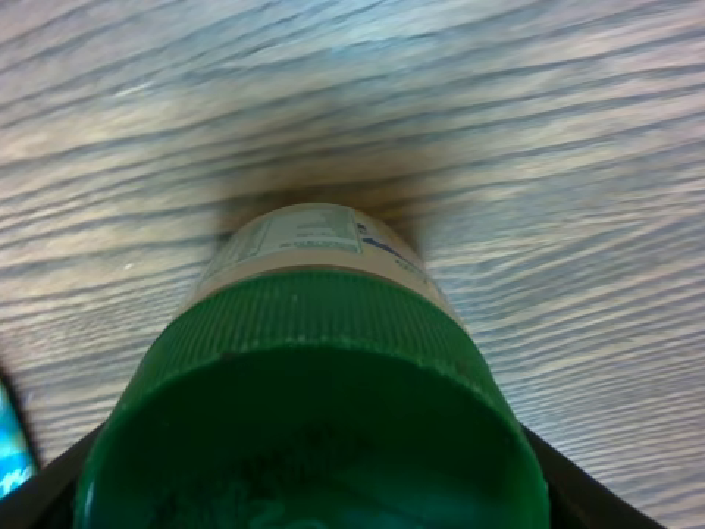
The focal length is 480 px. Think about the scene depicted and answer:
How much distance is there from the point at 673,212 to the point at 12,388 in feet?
0.71

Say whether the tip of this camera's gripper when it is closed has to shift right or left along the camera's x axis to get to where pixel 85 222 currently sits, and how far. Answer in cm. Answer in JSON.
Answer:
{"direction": "left", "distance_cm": 7.5}

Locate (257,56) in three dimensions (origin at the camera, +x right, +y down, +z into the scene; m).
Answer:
(-0.026, -0.056, 0.127)

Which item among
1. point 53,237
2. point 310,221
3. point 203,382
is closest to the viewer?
point 203,382

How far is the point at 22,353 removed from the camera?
0.498 ft

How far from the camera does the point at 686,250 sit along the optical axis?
0.473 feet

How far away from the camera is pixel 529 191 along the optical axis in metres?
0.14

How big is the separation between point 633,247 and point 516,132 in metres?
0.05

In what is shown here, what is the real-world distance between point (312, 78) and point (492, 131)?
52 mm

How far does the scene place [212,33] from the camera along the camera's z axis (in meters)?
0.12

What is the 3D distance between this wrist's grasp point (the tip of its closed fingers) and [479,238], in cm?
7.7

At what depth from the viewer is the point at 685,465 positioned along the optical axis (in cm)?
16.6

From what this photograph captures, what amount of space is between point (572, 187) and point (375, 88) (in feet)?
0.20

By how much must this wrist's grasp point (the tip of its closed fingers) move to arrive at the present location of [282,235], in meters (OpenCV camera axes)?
(-0.010, -0.041, 0.011)

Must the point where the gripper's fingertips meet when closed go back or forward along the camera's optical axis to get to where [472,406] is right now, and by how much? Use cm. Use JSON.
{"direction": "back", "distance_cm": 2.9}

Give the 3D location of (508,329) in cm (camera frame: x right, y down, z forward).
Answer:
(4.9, 2.0, 15.1)

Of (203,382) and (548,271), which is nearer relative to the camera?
(203,382)

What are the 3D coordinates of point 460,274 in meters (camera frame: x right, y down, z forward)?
(0.032, 0.003, 0.146)

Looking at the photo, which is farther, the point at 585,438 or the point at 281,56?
the point at 585,438

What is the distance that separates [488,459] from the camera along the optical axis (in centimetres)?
6.7

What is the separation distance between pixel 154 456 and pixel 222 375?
1.5cm

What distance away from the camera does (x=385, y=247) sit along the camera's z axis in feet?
0.35

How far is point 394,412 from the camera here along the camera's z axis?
0.06m

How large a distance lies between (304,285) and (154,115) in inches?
3.36

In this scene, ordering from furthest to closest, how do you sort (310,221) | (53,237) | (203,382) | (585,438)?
(585,438) → (53,237) → (310,221) → (203,382)

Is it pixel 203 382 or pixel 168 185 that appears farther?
pixel 168 185

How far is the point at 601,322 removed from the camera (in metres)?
0.15
